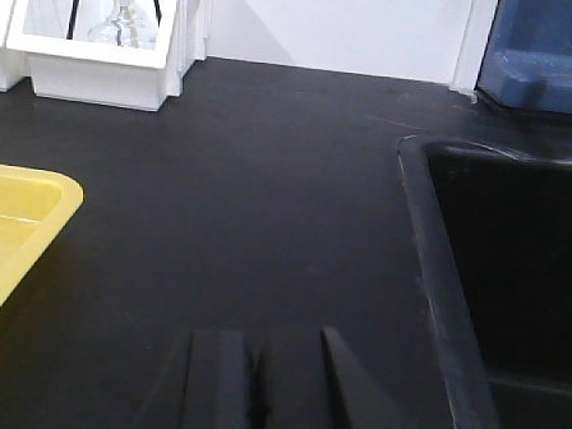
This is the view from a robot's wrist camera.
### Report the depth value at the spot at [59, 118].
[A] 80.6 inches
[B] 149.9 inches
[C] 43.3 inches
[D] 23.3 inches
[D] 23.3 inches

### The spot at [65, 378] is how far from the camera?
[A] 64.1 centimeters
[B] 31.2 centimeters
[B] 31.2 centimeters

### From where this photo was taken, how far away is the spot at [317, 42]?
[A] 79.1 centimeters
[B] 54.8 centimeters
[A] 79.1 centimeters

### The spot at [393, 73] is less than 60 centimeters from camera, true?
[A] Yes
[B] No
[B] No

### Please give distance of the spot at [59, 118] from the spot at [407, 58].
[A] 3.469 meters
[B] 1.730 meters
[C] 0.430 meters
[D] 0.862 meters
[C] 0.430 meters

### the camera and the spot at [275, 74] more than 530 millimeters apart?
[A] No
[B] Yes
[B] Yes

